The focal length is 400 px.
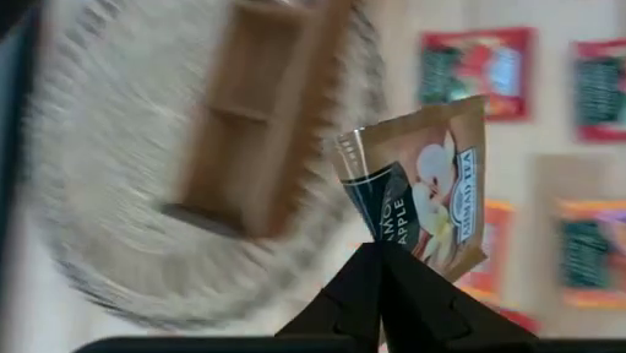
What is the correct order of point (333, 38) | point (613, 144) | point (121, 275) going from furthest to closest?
point (121, 275), point (333, 38), point (613, 144)

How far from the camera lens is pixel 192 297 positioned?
33.5 cm

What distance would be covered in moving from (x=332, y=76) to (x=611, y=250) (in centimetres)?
22.3

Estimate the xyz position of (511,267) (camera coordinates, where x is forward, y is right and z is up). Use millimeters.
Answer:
(247, 130, -60)

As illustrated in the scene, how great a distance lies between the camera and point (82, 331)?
381mm

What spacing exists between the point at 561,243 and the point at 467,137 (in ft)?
0.543

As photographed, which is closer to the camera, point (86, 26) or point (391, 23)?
point (391, 23)

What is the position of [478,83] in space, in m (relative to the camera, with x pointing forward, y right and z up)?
(0.269, 0.115, 0.064)

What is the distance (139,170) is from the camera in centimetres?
37.3

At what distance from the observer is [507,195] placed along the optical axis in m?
0.254

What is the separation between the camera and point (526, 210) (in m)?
0.249

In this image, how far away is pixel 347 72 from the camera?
30.7 cm

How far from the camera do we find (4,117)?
1.437ft

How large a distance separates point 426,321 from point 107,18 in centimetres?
45.2

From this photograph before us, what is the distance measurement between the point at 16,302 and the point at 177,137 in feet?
0.814

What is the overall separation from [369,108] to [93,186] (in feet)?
0.900

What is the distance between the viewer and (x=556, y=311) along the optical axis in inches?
9.20

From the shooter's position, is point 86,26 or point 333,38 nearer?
point 333,38

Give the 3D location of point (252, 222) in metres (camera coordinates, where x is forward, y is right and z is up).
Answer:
(0.264, -0.039, -0.030)

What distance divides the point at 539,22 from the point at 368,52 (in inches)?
4.73

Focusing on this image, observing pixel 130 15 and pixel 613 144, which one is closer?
pixel 613 144

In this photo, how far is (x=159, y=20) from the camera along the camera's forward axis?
15.25 inches

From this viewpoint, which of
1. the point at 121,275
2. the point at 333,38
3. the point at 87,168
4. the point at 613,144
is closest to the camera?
the point at 613,144
